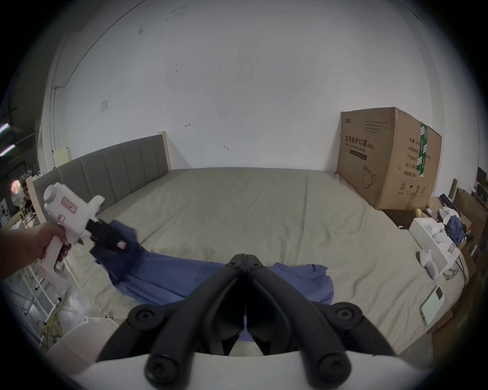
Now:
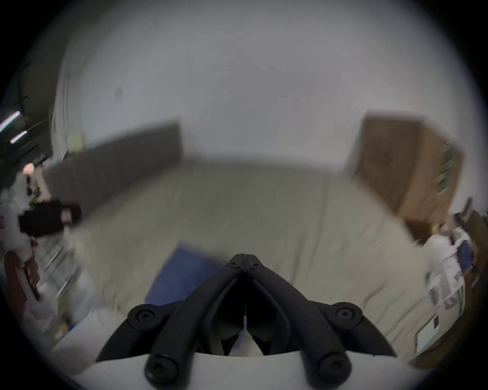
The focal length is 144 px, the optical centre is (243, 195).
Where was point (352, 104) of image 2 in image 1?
[327, 106]
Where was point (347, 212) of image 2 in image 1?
[330, 206]
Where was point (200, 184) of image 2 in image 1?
[187, 194]
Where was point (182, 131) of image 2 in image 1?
[167, 141]
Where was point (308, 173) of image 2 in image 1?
[290, 175]
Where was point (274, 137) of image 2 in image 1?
[254, 144]
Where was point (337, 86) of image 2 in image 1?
[312, 91]
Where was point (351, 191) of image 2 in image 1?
[332, 187]
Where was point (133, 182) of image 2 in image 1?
[121, 196]
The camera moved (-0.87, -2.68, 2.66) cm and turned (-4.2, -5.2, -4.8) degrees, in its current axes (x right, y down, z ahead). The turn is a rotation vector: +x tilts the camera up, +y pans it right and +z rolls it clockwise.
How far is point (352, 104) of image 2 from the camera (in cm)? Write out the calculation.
In image 1: (327, 106)
Lens distortion: too large to triangulate
Estimated depth ≈ 69.1 cm
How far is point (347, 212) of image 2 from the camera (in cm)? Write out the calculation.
In image 1: (330, 206)
Lens distortion: too large to triangulate
Estimated depth ≈ 47.2 cm
